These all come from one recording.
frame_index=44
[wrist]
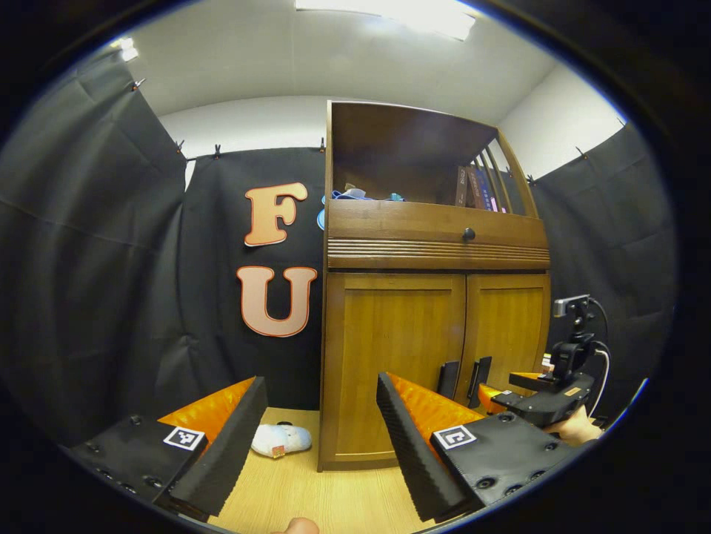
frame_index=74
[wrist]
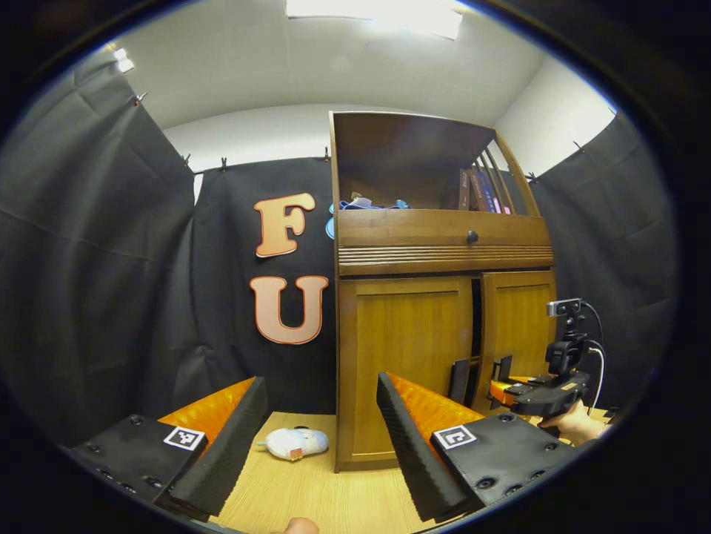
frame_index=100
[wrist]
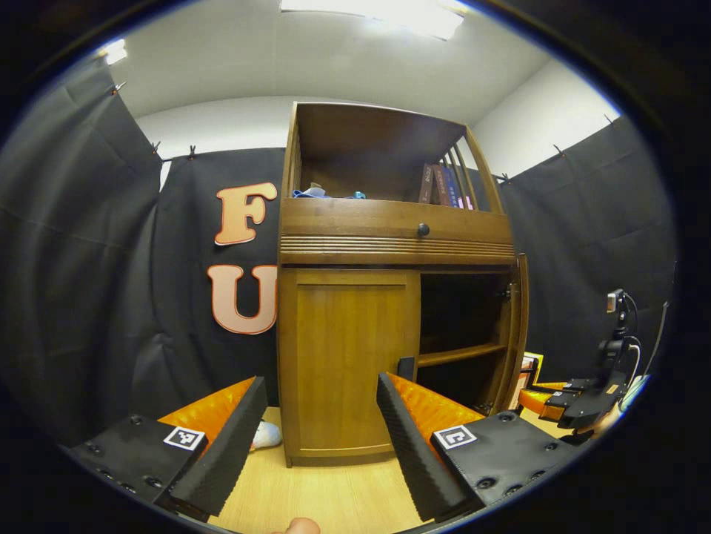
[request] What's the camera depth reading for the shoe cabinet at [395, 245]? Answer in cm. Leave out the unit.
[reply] 46.8
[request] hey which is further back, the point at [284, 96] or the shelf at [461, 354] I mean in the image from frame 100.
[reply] point at [284, 96]
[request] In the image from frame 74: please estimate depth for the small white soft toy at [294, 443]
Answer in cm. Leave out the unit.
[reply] 47.9
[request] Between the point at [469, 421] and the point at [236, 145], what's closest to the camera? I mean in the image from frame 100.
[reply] point at [469, 421]
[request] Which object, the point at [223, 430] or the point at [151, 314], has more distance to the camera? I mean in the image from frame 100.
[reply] point at [151, 314]
